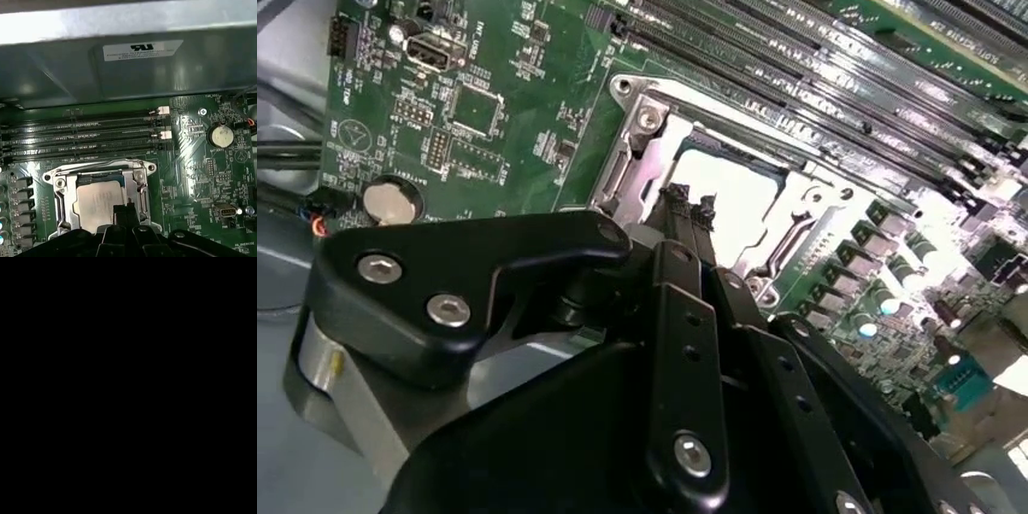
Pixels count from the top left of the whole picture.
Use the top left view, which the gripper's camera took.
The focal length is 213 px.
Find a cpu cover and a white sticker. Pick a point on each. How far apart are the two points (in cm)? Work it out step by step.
Cpu cover: at (62, 200), depth ≈ 18.6 cm
White sticker: at (143, 51), depth ≈ 8.4 cm
Offset across the image ≈ 10.9 cm
Depth offset = 18.6 - 8.4 = 10.2 cm
Distance = √(offset across the image² + depth offset²) = √(10.9² + 10.2²) = 14.9 cm
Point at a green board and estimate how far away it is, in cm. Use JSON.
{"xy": [210, 171], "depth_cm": 19.4}
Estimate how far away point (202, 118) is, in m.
0.195
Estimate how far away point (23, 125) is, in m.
0.189
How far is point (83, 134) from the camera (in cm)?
19.1
